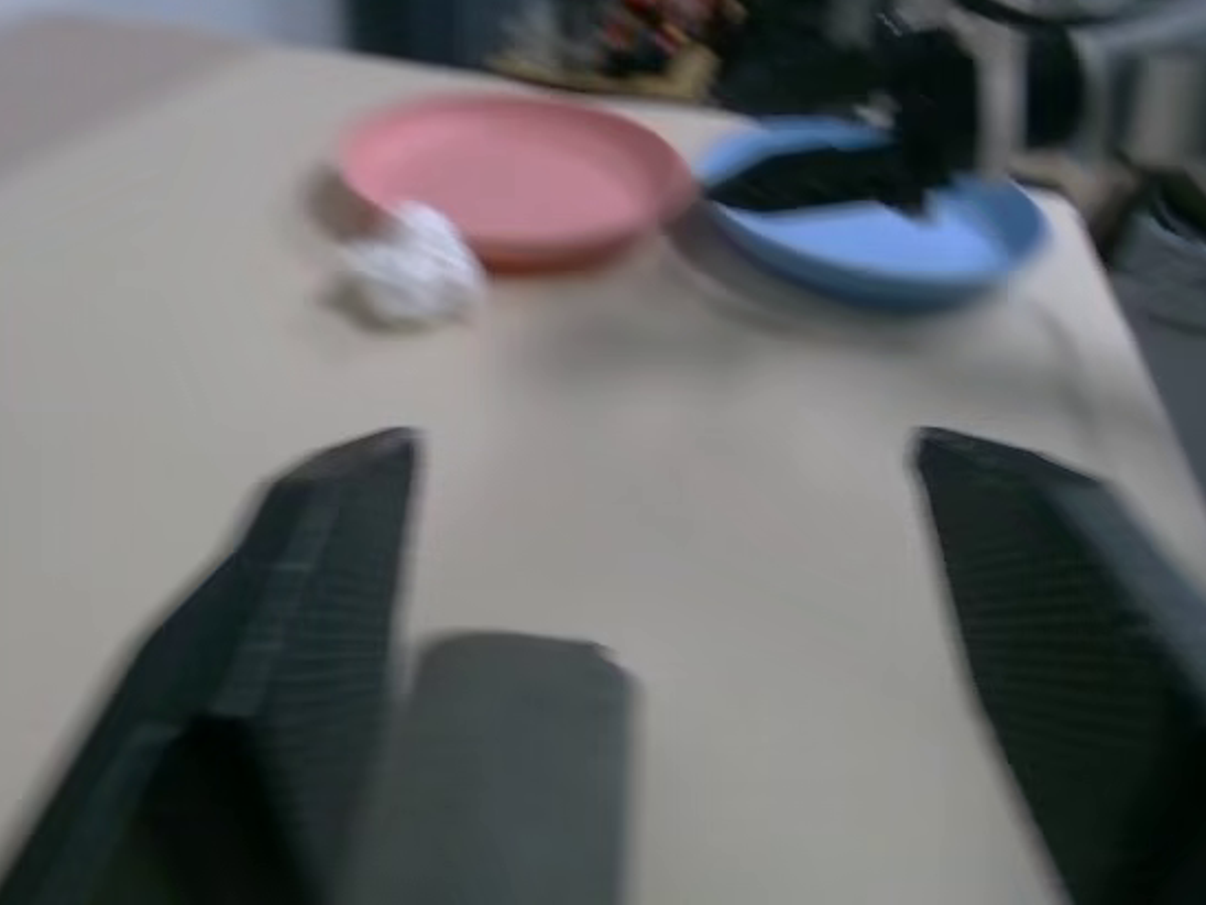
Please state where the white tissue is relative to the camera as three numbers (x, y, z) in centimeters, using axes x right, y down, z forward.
[-7.3, -4.5, 38.2]
